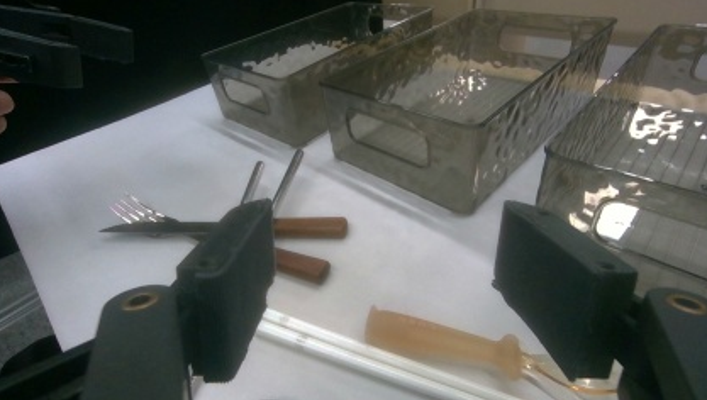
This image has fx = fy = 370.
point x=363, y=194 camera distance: 313 millimetres.
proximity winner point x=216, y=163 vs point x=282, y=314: Point x=282, y=314.
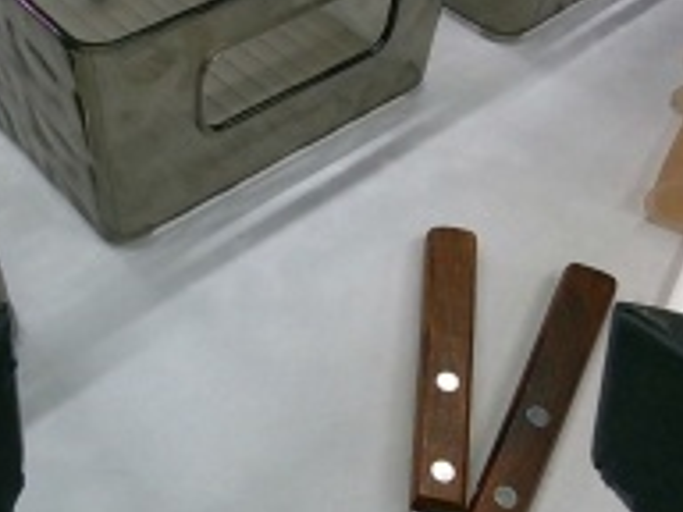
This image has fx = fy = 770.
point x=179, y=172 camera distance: 241 millimetres.
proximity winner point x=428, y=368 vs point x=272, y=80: Point x=428, y=368.
